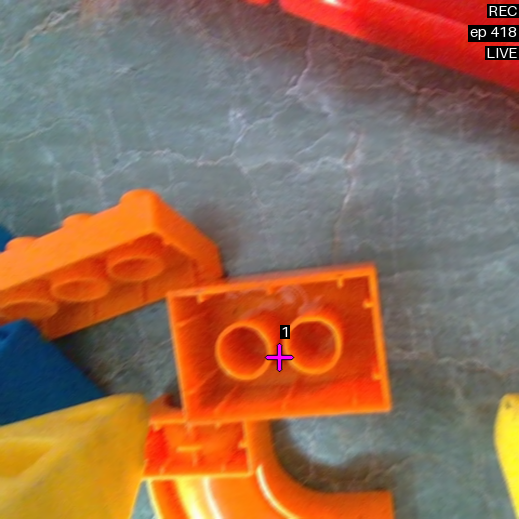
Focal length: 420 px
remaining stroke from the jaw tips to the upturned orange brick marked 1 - 11 millimeters.
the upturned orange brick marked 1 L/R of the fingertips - Left.
